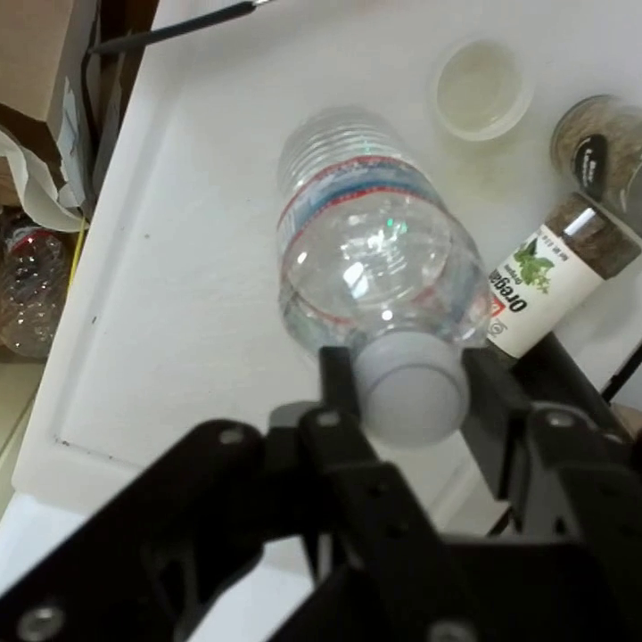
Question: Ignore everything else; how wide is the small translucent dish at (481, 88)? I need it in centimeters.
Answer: 4.4 centimeters

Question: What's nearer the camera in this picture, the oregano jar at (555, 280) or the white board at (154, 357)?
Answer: the oregano jar

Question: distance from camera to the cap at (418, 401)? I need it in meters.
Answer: 0.154 meters

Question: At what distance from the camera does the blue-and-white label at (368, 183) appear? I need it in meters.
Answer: 0.198 meters

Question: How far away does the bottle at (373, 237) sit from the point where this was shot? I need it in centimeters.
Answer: 18.3 centimeters

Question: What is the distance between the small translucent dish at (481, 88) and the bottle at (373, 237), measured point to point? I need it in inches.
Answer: 6.3 inches

